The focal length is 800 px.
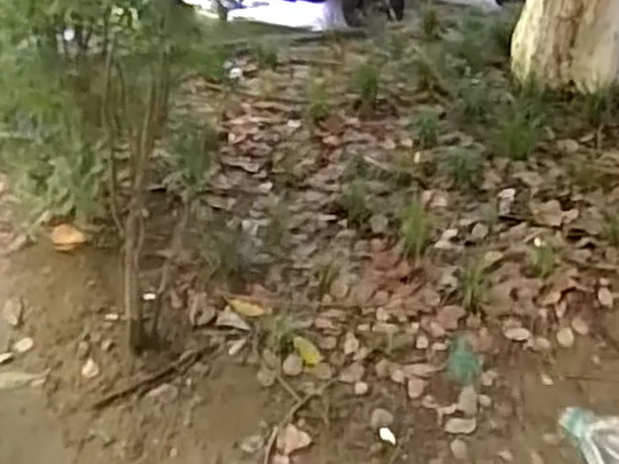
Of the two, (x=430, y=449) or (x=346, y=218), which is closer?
(x=430, y=449)

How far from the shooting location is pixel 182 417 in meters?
1.805

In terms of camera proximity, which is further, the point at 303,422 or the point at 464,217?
the point at 464,217

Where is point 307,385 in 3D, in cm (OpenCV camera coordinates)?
(-0.1, 37.2, 190.4)

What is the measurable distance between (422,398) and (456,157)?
3.364 ft

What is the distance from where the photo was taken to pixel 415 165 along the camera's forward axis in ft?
8.867

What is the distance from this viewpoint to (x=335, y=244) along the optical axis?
2398 millimetres

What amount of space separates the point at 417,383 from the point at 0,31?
4.463 ft

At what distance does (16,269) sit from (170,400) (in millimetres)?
764

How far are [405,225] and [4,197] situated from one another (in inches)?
49.79

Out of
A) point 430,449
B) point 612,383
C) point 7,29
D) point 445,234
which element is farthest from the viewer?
point 445,234

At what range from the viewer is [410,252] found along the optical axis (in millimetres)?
2333

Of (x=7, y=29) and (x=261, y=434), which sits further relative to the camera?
(x=7, y=29)

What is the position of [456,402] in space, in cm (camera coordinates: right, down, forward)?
(35.9, 41.5, 187.7)

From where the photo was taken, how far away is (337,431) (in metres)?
1.777

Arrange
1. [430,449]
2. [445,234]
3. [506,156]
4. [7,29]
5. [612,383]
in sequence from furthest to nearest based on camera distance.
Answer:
[506,156], [445,234], [7,29], [612,383], [430,449]

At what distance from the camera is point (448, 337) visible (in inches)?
81.36

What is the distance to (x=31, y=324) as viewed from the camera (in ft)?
6.908

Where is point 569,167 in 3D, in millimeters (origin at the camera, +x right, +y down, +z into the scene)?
(910, -224, 2724)

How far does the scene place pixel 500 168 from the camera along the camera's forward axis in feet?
9.093

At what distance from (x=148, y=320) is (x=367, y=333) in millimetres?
552

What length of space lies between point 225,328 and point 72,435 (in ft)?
1.531

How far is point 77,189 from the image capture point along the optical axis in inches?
84.06
